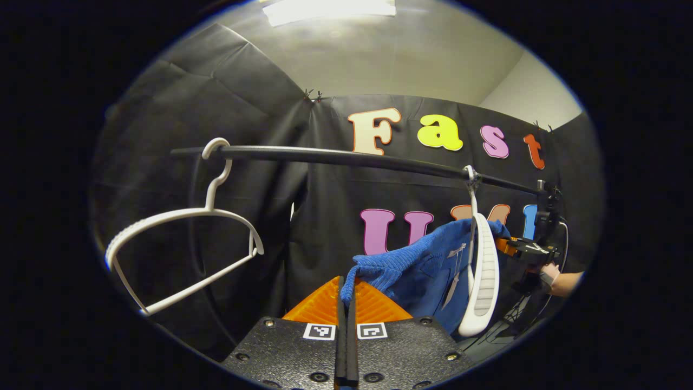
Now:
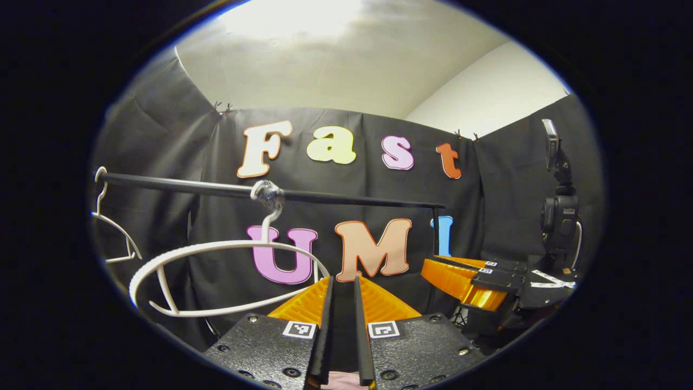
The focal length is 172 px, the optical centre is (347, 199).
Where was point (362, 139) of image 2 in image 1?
[464, 127]
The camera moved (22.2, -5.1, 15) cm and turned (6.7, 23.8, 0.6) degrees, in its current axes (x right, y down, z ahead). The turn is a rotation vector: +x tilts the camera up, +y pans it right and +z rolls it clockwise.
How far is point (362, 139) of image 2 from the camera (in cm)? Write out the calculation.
Same point in image 1: (464, 127)
Lens distortion: too large to triangulate
Depth by eye ≈ 78.6 cm
